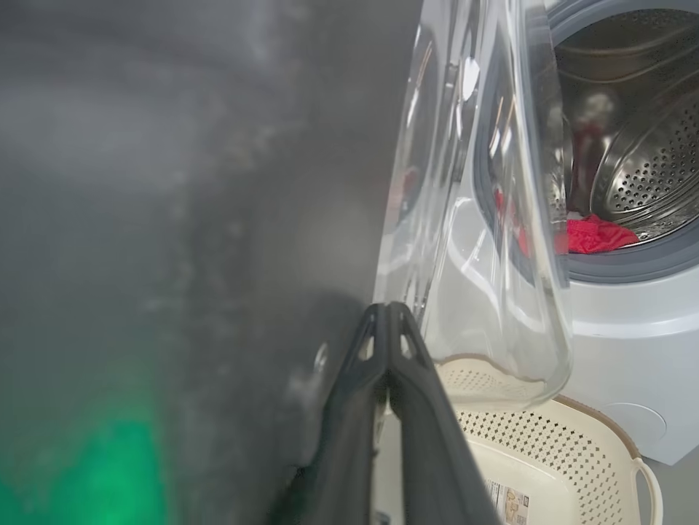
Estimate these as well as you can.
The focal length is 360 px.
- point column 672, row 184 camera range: 0.563 m
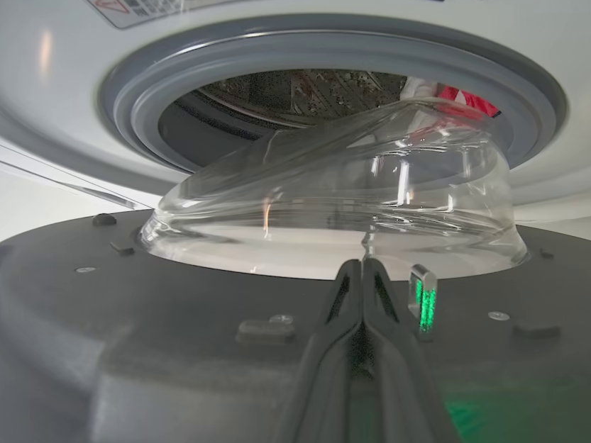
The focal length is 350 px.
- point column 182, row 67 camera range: 0.163 m
